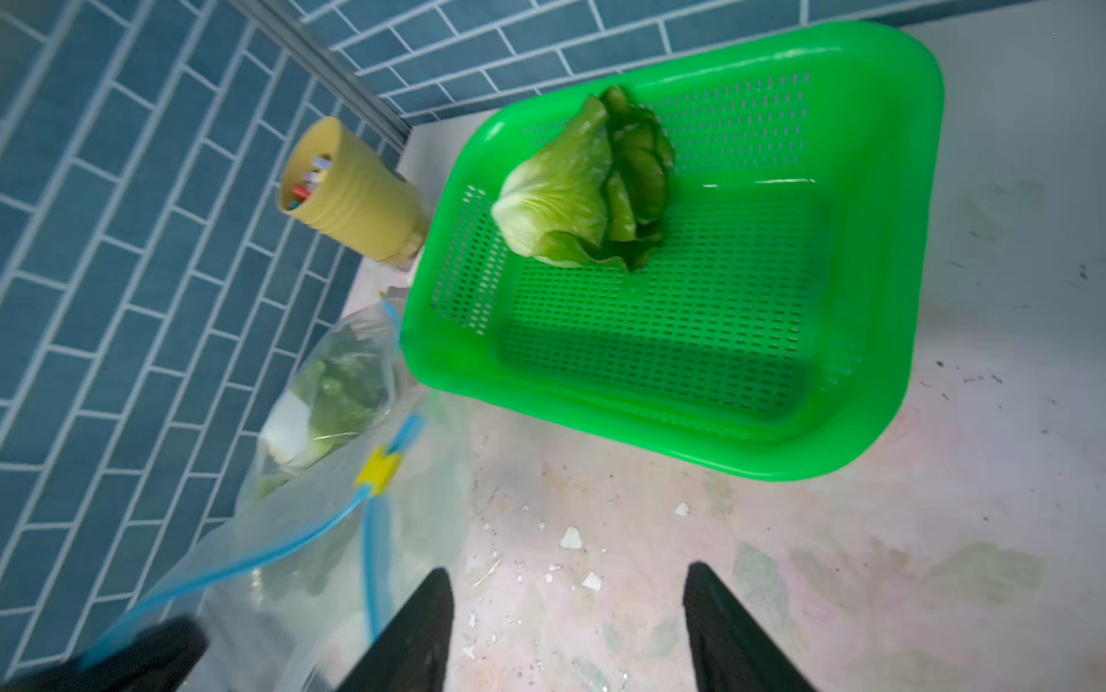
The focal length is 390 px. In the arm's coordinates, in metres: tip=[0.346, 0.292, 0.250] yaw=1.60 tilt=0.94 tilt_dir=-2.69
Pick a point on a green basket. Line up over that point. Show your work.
Green basket: pixel (731, 358)
Spot straight below the gripper: (717, 540)
Error right in the picture ≈ 0.030 m
Error up in the picture ≈ 0.125 m
Picture right, in the arm's axes = (cos(yaw), sin(yaw)) = (cos(1.60), sin(1.60)) = (-0.029, 1.000)
Picture up, in the arm's axes = (-sin(yaw), cos(yaw)) = (-1.000, -0.029)
Move = error right × picture right + error up × picture up = 0.030 × (-0.029, 1.000) + 0.125 × (-1.000, -0.029) = (-0.126, 0.026) m
Target = tip + move = (0.346, 0.292) + (-0.126, 0.026) = (0.220, 0.318) m
Length of the move = √((-0.126)² + 0.026²) = 0.129 m
Lined up to begin with (within 0.02 m)? 0.129 ≥ 0.02, so no
